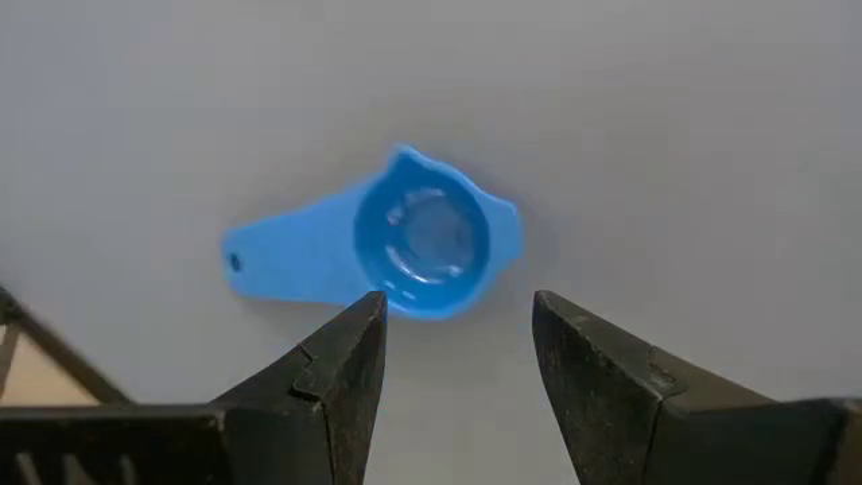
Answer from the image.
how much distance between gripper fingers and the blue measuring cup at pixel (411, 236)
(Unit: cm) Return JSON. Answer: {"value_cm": 6.3}
